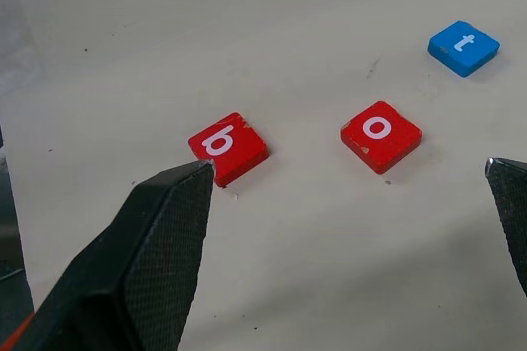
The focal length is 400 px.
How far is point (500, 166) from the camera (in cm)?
9.6
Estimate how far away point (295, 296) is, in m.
0.161
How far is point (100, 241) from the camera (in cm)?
6.3
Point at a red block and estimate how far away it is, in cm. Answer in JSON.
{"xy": [379, 134], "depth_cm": 19.2}
